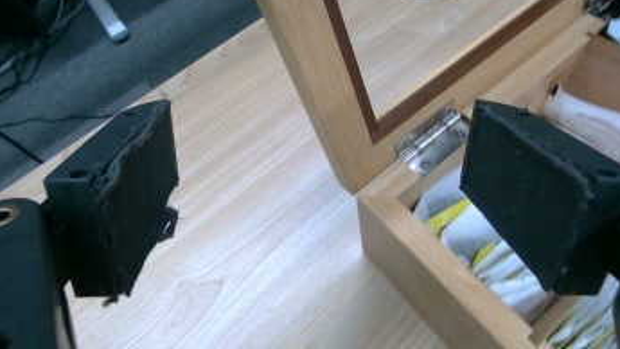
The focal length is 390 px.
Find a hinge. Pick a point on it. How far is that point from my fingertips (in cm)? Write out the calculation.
Where the fingertips would meet: pixel (327, 140), depth ~ 11.2 cm
Hinge: pixel (437, 137), depth ~ 18.2 cm
Ahead = object depth - fingertip depth = 18.2 - 11.2 = 7.0 cm
Right of the fingertips ~ 5.8 cm
Down from the fingertips ~ 0.0 cm
Straight-line distance = sqrt(ahead**2 + right**2 + down**2) = sqrt(7.0**2 + 5.8**2 + 0.0**2) = 9.1 cm
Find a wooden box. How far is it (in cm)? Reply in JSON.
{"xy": [394, 56], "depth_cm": 31.7}
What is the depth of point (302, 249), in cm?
23.9
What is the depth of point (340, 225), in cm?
24.3
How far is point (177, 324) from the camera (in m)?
0.227
